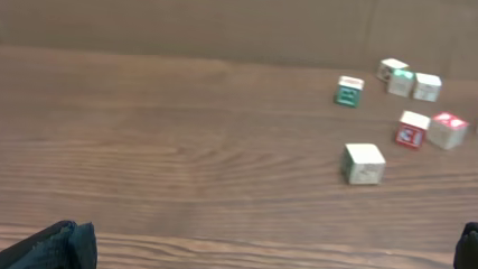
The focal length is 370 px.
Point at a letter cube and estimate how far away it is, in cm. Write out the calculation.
Location: (413, 122)
Opposite edges: (406, 146), (417, 113)
Apparent size = sqrt((417 - 406)**2 + (146 - 113)**2) = 35 px
Physical size ~ 4.1 cm
Distance from the camera = focal length * physical size / apparent size = 370 * 4.1 / 35 = 43.3 cm
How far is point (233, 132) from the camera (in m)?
0.43
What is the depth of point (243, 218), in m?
0.32
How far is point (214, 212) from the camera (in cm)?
32.2
